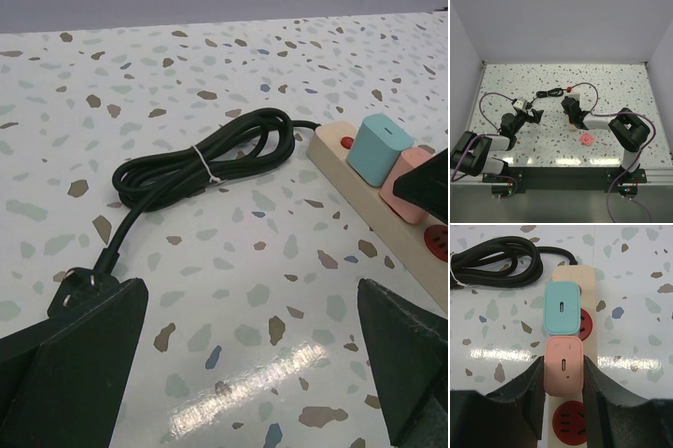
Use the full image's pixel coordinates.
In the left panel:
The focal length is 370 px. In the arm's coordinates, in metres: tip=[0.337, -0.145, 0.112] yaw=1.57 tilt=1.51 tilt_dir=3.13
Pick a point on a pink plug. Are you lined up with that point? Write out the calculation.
Pink plug: at (395, 201)
Going straight down, the gripper lands at: (229, 367)
Error right in the picture ≈ 0.120 m
Error up in the picture ≈ 0.120 m
Picture right, in the arm's axes = (cos(yaw), sin(yaw)) = (cos(1.57), sin(1.57)) = (0.001, 1.000)
Picture up, in the arm's axes = (-sin(yaw), cos(yaw)) = (-1.000, 0.001)
Move = error right × picture right + error up × picture up = 0.120 × (0.001, 1.000) + 0.120 × (-1.000, 0.001) = (-0.120, 0.120) m
New position = tip + move = (0.337, -0.145) + (-0.120, 0.120) = (0.217, -0.025) m
Length of the move = √((-0.120)² + 0.120²) = 0.170 m
Lined up (within 0.02 m)? 0.170 ≥ 0.02, so no
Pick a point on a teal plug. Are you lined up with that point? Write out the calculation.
Teal plug: at (381, 149)
Going straight down, the gripper lands at: (229, 367)
Error right in the picture ≈ 0.104 m
Error up in the picture ≈ 0.151 m
Picture right, in the arm's axes = (cos(yaw), sin(yaw)) = (cos(1.57), sin(1.57)) = (0.001, 1.000)
Picture up, in the arm's axes = (-sin(yaw), cos(yaw)) = (-1.000, 0.001)
Move = error right × picture right + error up × picture up = 0.104 × (0.001, 1.000) + 0.151 × (-1.000, 0.001) = (-0.151, 0.104) m
New position = tip + move = (0.337, -0.145) + (-0.151, 0.104) = (0.186, -0.041) m
Length of the move = √((-0.151)² + 0.104²) = 0.183 m
Lined up (within 0.02 m)? 0.183 ≥ 0.02, so no
